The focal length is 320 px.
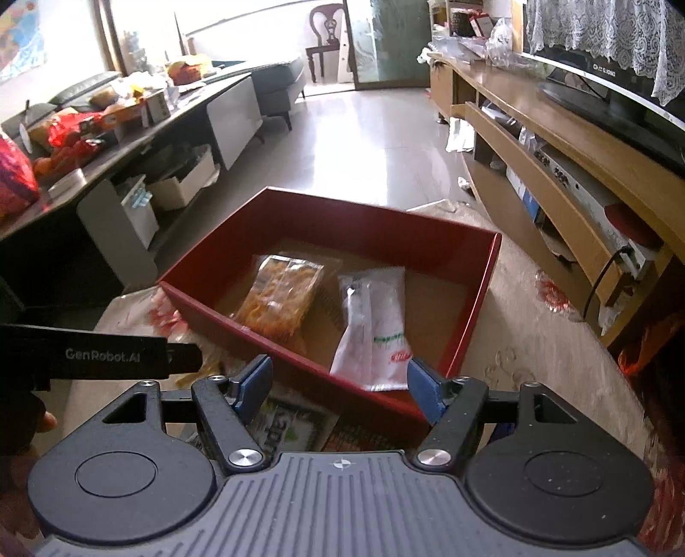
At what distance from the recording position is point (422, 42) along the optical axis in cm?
198.7

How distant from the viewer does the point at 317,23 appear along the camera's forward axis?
8.348ft

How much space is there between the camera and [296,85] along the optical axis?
163.6cm

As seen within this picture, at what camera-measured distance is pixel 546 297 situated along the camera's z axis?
285 mm

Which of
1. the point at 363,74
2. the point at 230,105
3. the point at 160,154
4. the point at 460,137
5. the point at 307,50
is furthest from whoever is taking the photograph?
the point at 307,50

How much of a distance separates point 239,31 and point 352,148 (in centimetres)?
275.5

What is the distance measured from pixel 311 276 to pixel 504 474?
266 millimetres

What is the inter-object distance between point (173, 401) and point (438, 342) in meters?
0.236

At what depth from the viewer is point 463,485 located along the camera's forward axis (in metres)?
0.049

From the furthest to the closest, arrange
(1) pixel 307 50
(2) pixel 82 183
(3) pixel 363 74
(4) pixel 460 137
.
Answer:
(1) pixel 307 50 > (3) pixel 363 74 > (4) pixel 460 137 > (2) pixel 82 183

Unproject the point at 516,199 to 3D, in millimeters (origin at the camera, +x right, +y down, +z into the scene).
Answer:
(427, -222, 681)

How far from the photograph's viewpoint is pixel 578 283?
47.9cm

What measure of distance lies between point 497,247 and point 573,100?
1.778 feet

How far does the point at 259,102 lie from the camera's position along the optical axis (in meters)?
1.431

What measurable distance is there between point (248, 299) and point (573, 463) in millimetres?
278

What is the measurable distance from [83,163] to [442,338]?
923mm

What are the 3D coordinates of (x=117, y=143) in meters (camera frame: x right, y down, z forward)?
(-0.637, -0.414, 0.670)

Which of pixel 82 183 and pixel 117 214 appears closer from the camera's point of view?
pixel 82 183

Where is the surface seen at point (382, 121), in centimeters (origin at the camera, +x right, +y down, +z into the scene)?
(21.8, -90.7, 155.0)

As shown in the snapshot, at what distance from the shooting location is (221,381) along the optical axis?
0.315ft

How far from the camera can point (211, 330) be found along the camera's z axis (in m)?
0.270

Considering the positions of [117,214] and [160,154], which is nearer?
[117,214]
